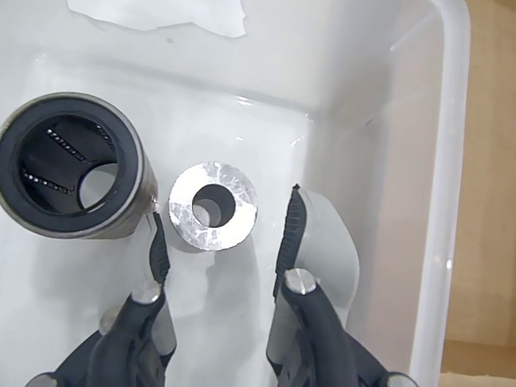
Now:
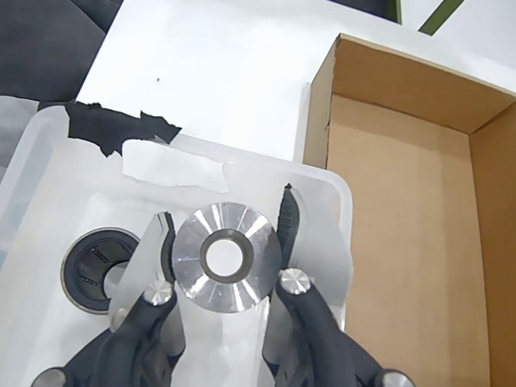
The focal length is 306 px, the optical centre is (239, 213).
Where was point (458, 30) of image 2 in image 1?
out of view
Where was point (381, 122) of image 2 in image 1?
out of view
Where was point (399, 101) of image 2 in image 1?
out of view
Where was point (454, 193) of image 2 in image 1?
out of view
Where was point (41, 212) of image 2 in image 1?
out of view
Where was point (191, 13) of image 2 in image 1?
out of view
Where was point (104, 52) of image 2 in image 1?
out of view
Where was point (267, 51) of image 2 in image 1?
out of view
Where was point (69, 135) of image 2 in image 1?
out of view
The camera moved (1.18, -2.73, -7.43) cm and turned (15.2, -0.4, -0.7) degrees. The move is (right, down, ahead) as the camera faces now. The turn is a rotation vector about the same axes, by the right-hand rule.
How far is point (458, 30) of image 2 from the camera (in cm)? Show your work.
Same point in image 1: out of view, so can't triangulate
Depth ≈ 149.6 cm
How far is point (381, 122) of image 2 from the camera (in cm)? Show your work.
Same point in image 1: out of view, so can't triangulate
Depth ≈ 34.1 cm
